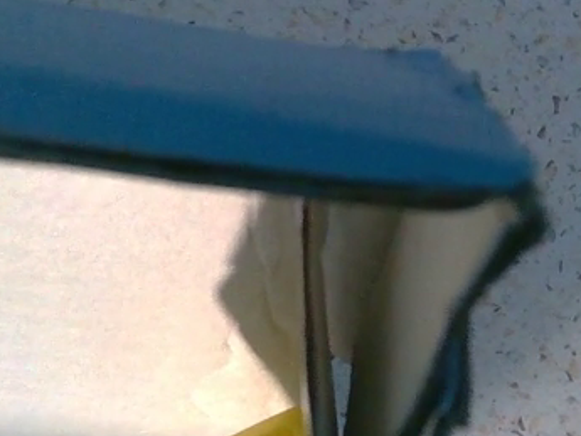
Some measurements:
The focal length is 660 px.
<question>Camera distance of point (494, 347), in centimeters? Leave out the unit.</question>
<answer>15.5</answer>
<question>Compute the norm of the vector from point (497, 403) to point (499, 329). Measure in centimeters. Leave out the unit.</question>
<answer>1.7</answer>
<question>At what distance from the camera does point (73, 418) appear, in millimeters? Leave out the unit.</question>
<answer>149</answer>
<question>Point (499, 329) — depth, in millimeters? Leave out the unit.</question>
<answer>156</answer>
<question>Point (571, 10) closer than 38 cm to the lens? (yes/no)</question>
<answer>yes</answer>
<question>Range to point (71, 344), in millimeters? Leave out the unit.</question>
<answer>150</answer>
